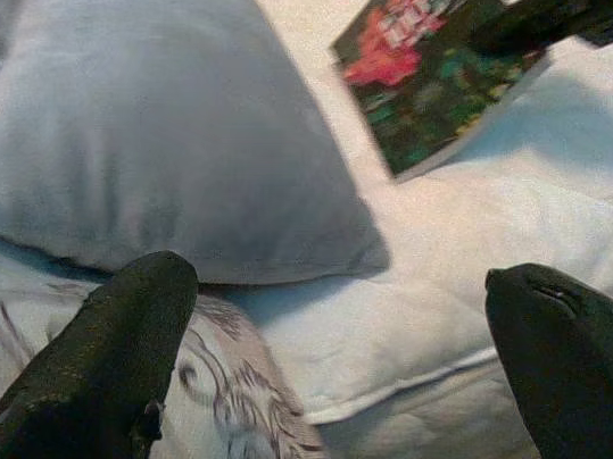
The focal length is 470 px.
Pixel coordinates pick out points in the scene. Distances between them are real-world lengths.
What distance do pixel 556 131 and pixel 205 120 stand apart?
0.300 metres

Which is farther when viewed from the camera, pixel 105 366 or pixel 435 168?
pixel 435 168

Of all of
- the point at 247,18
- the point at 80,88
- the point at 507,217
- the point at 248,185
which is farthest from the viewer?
the point at 507,217

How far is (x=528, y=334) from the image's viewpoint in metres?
0.085

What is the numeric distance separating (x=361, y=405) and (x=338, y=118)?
25.8cm

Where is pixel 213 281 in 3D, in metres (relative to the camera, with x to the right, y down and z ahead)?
(-0.059, 0.033, 0.289)

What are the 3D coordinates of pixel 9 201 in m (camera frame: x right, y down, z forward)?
(-0.131, -0.012, 0.200)

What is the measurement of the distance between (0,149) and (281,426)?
0.610 feet

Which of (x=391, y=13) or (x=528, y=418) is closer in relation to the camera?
(x=528, y=418)

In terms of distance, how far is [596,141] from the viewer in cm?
38.1

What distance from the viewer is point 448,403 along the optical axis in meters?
0.397

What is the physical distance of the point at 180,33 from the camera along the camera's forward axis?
0.275 metres

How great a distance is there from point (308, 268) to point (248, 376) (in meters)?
0.109

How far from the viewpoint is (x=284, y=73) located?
0.323 m

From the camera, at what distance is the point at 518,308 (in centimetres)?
8.9

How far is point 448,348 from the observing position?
14.17 inches

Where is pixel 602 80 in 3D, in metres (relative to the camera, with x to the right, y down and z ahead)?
(0.261, -0.132, 0.413)

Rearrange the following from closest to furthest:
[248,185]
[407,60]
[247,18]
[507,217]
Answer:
[248,185] < [247,18] < [507,217] < [407,60]

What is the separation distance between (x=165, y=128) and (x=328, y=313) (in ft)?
0.582

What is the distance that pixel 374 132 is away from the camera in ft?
1.370

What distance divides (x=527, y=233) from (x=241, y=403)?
261 millimetres

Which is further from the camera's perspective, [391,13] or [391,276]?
[391,13]

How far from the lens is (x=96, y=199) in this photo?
0.709 ft
